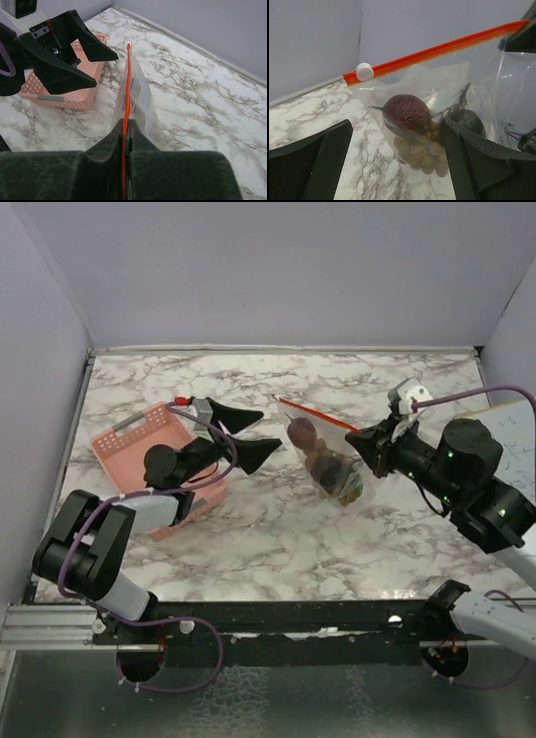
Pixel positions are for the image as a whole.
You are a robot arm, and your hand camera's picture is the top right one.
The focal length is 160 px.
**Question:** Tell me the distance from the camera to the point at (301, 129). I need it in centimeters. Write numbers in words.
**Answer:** forty-five centimetres

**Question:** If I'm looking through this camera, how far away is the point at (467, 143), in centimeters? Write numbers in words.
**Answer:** nine centimetres

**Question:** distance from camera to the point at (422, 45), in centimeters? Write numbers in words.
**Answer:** seventy-five centimetres

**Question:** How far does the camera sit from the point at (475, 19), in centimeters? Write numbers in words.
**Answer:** sixty-three centimetres

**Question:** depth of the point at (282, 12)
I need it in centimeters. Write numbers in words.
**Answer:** forty-six centimetres

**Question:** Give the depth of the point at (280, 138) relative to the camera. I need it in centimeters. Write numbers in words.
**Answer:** forty-one centimetres

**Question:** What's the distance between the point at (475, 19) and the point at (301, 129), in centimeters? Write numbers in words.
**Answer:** seventy-one centimetres

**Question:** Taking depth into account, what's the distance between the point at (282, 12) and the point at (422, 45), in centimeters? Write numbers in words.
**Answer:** fifty-two centimetres

